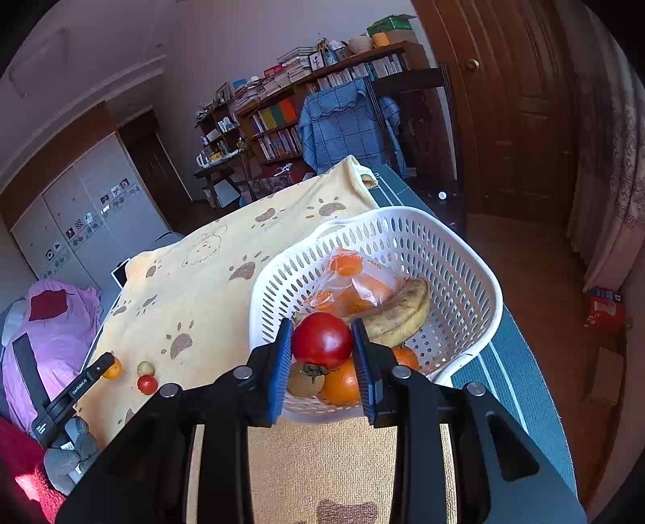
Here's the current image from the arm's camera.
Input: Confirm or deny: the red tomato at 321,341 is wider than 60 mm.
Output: Nope.
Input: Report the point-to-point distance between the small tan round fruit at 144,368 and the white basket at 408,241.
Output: roughly 359 mm
